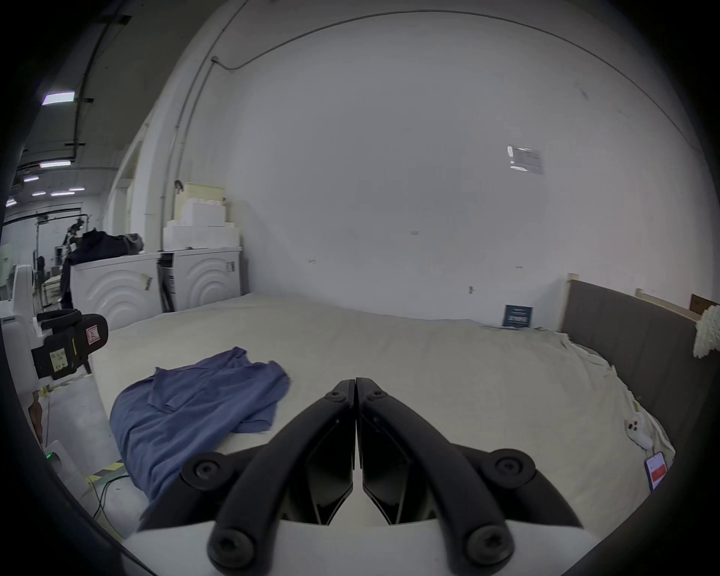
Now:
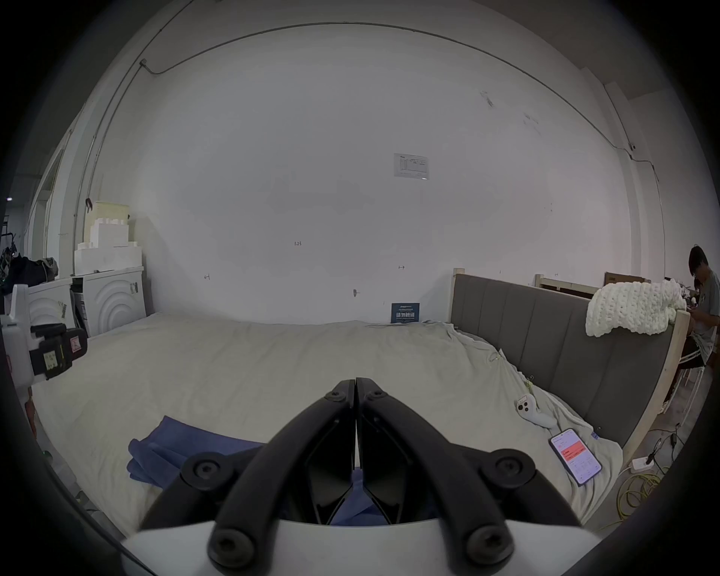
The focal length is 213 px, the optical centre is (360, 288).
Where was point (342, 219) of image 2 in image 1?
[462, 211]
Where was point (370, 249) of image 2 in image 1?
[489, 244]
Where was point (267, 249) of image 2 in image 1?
[381, 236]
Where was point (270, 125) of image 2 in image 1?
[377, 111]
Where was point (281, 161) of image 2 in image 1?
[394, 147]
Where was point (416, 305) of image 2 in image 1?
[529, 309]
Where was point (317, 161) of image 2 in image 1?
[432, 149]
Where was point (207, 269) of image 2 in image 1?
[313, 253]
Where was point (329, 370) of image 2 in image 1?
[458, 371]
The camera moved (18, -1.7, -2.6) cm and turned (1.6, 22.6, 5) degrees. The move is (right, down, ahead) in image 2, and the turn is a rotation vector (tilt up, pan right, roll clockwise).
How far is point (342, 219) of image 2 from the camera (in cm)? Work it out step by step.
Match in image 1: (462, 211)
Lens distortion: too large to triangulate
Depth ~ 117.7 cm
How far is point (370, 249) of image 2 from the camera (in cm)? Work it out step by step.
Match in image 1: (489, 244)
Lens distortion: too large to triangulate
Depth ~ 121.4 cm
